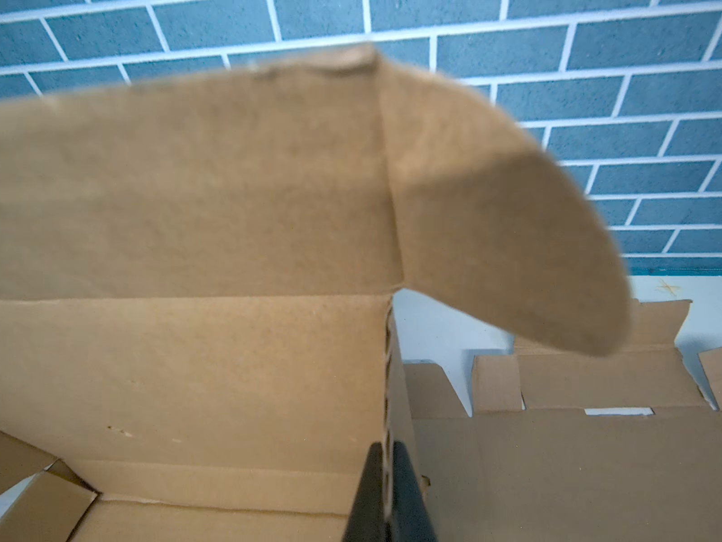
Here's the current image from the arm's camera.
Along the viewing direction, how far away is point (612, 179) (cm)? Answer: It's about 34.2 cm away.
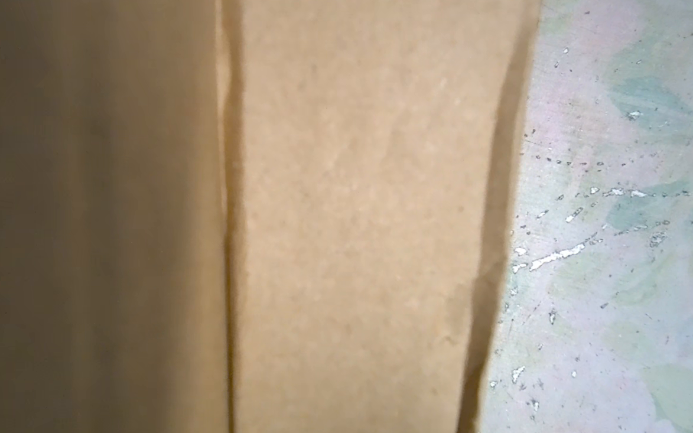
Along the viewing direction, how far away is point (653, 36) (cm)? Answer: It's about 22.8 cm away.
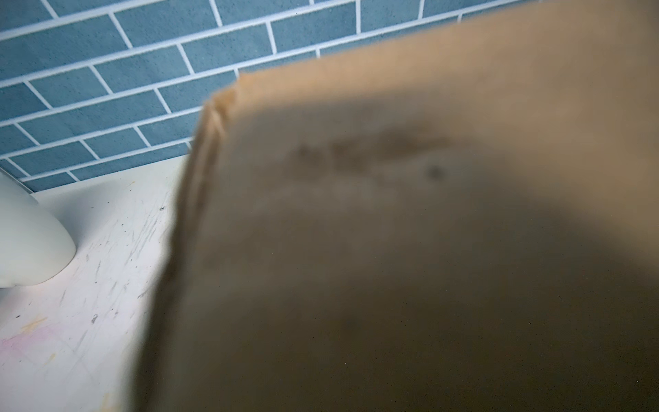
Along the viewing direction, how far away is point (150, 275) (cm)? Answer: It's about 23.5 cm away.
